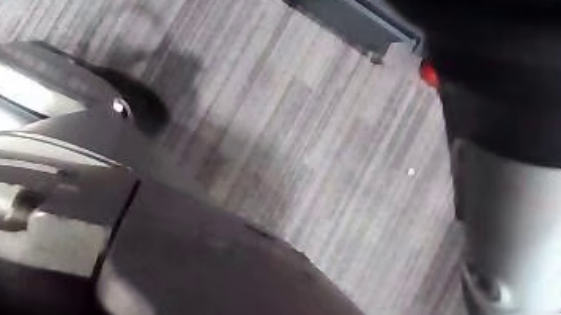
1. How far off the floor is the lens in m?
about 0.587 m
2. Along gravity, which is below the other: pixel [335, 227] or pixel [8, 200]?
pixel [335, 227]
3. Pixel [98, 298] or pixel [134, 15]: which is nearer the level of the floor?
pixel [134, 15]
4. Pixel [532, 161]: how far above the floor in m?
about 0.523 m
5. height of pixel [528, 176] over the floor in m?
about 0.521 m
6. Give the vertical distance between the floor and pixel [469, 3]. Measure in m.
about 0.531 m
